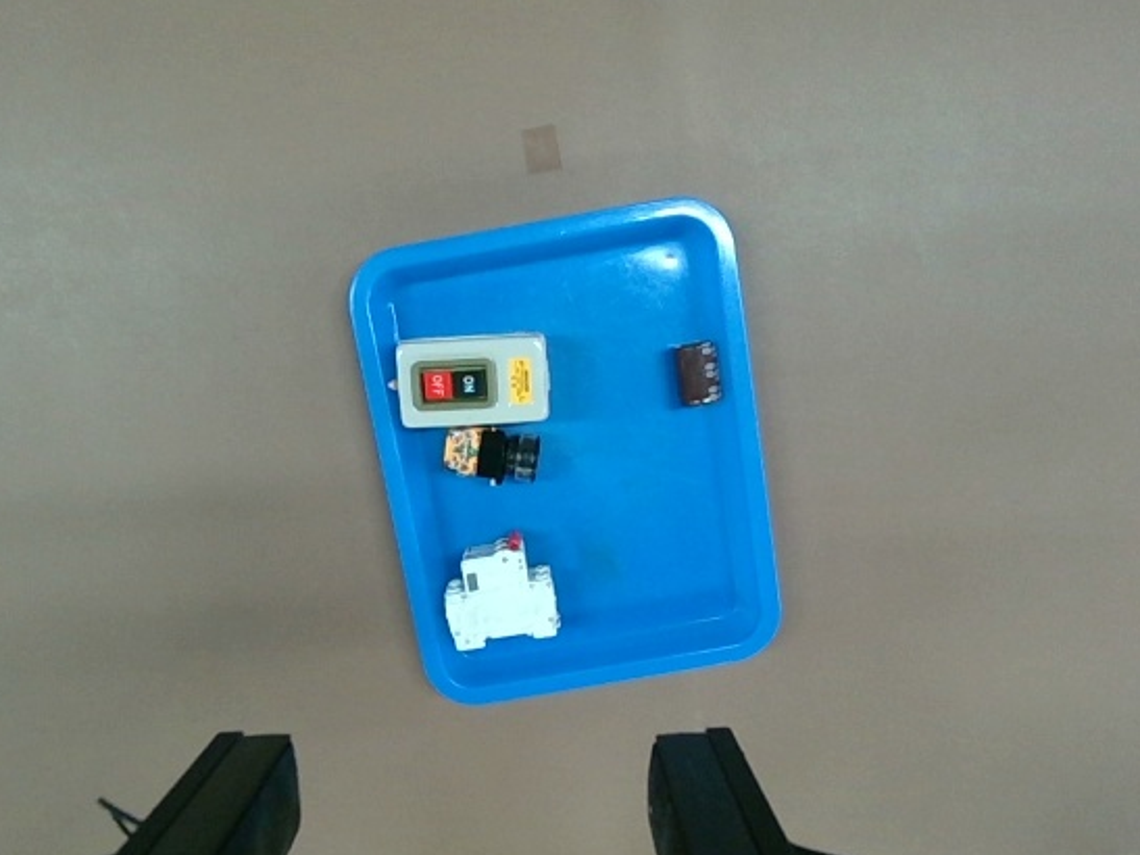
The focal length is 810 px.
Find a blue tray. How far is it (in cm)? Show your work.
Position in the image: (647, 503)
Opposite edges: (533, 224), (610, 681)
Size in pixels = sqrt((610 - 533)^2 + (681 - 224)^2) = 463 px
Actual size ≈ 33.2 cm
Depth = focal length * actual size / size in pixels = 810 * 33.2 / 463 = 58.1 cm
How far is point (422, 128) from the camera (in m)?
0.557
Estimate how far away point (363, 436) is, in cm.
59.5
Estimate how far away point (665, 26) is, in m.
0.546
